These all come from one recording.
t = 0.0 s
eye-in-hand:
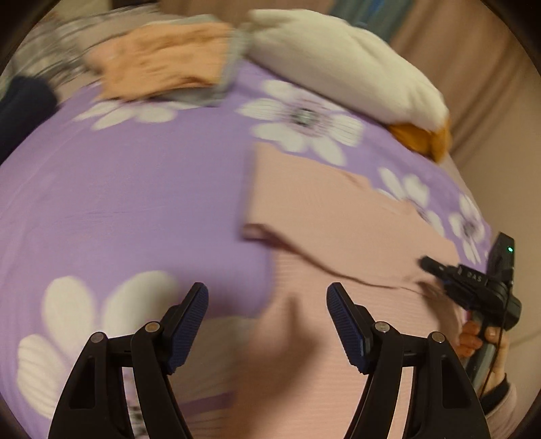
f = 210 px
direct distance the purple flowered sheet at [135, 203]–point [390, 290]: 310 millimeters
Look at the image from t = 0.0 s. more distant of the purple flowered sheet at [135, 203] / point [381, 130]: point [381, 130]
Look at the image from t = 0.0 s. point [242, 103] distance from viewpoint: 360 millimeters
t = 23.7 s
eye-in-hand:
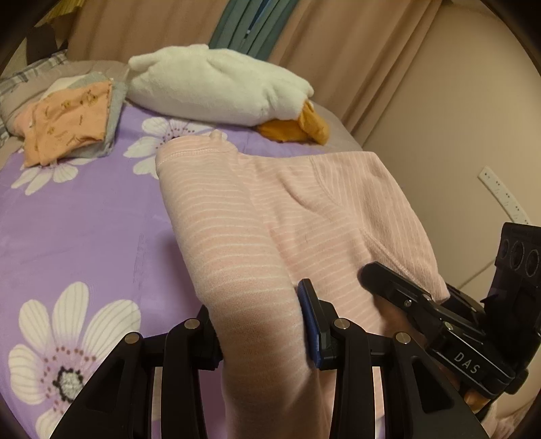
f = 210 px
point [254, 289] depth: 80 millimeters
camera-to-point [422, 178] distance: 972 millimeters
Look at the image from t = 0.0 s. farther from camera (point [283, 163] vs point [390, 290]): point [283, 163]
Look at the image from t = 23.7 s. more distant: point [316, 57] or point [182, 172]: point [316, 57]
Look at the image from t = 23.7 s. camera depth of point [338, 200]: 161 millimeters
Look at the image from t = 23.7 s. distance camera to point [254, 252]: 92 millimeters
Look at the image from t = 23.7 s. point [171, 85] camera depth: 349 millimeters
